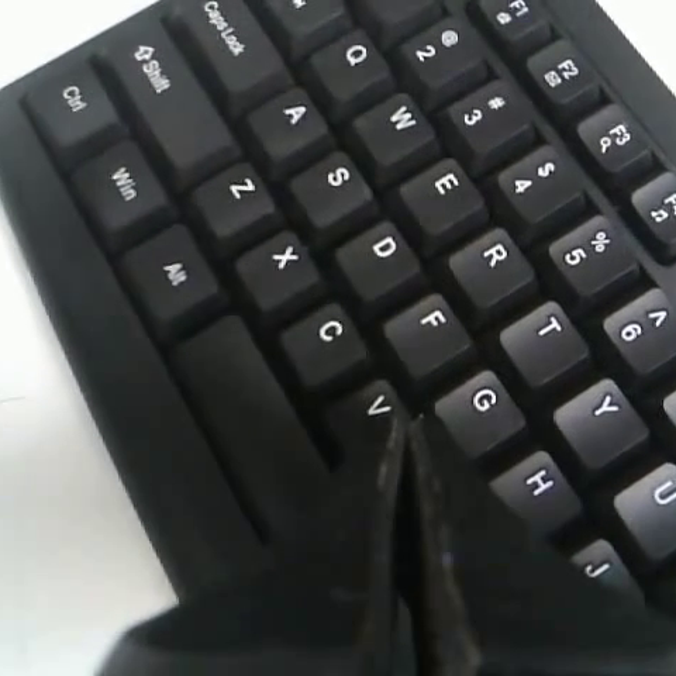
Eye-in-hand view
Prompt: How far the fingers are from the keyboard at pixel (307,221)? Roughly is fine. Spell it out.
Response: six centimetres

